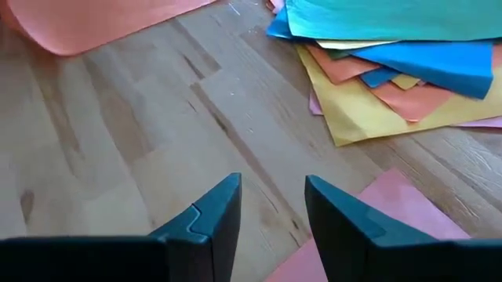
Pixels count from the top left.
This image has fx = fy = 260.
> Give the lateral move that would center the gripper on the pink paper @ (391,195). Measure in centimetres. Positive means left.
-10.1
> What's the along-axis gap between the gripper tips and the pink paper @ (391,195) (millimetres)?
80
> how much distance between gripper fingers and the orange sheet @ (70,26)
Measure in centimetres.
35.9
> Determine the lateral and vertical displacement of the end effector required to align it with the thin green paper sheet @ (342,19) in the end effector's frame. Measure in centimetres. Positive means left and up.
-9.6, 8.6
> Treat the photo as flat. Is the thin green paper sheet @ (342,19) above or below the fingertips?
above
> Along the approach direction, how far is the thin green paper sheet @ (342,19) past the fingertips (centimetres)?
23.3
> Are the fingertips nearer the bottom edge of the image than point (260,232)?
no
